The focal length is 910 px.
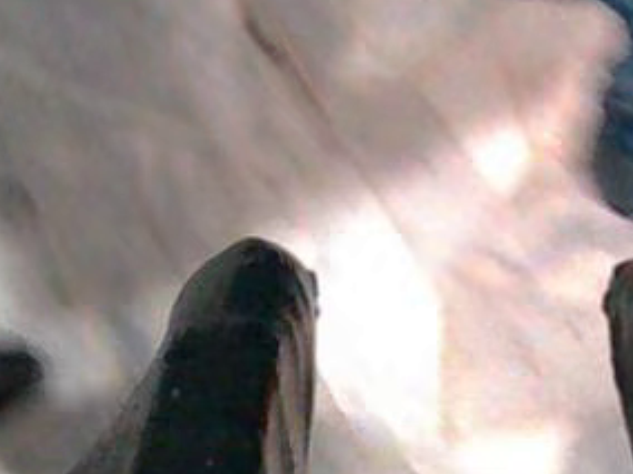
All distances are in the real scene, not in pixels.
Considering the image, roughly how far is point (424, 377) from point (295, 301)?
791mm

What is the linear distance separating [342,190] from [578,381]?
0.305m

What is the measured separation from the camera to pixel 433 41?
3.335ft

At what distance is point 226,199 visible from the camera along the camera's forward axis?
90.4cm

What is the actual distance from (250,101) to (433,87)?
0.657 ft

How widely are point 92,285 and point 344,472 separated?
28.7cm

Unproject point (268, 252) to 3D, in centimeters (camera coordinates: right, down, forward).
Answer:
(-0.5, 0.2, 9.3)

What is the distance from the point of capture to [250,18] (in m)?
0.992

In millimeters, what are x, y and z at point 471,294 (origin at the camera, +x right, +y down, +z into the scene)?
(155, 58, 896)

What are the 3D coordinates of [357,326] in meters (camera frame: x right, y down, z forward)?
(0.040, 0.085, 0.867)

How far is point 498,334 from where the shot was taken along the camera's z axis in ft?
2.899

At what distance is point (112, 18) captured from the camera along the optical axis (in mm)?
969

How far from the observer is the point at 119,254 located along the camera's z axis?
2.849 ft

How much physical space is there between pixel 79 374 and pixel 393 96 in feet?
1.411

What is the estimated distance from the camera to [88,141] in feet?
2.992

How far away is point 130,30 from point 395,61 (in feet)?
0.923

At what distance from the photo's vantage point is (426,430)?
837mm

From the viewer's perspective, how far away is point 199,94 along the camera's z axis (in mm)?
946
